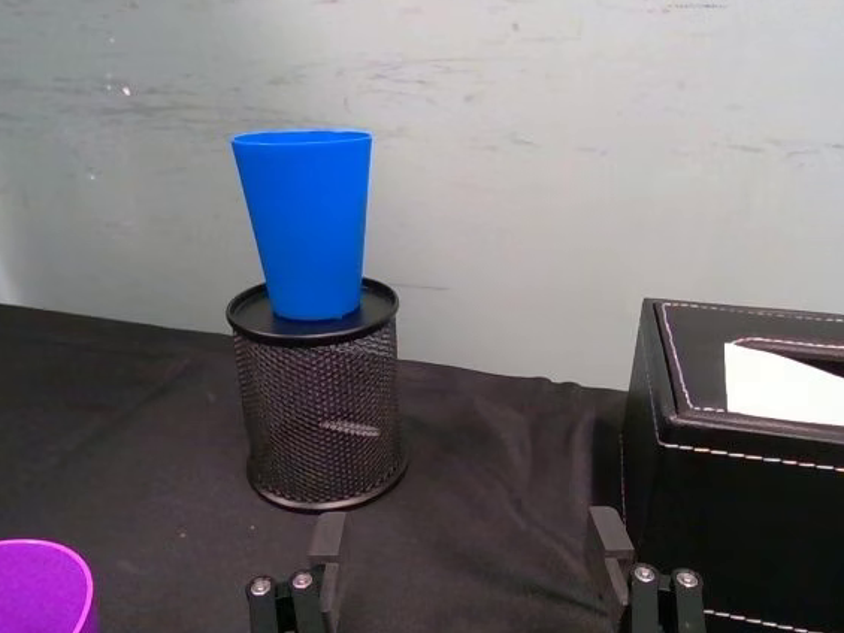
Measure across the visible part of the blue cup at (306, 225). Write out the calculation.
True size ≈ 4.9 cm
Opposite edges: (253, 225), (363, 225)
Apparent size = 363 - 253 = 110 px
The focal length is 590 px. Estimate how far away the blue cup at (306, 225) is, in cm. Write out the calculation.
Depth = focal length · true size / apparent size = 590 · 4.9 / 110 = 26.3 cm
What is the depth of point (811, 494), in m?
0.190
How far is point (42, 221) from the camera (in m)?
0.880
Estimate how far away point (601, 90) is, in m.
0.608
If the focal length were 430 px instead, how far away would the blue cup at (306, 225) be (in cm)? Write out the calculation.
Depth = focal length · true size / apparent size = 430 · 4.9 / 110 = 19.2 cm
